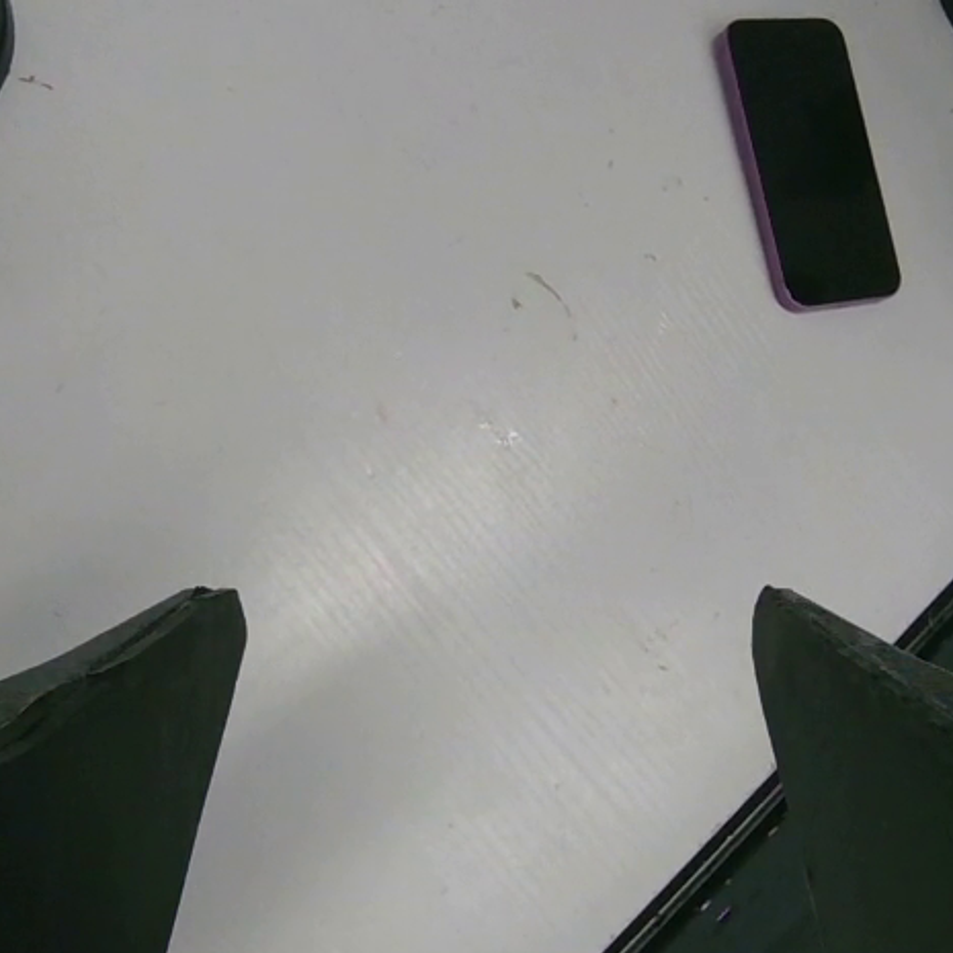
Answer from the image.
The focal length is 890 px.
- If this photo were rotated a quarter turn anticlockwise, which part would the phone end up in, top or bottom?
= top
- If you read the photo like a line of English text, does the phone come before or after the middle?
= after
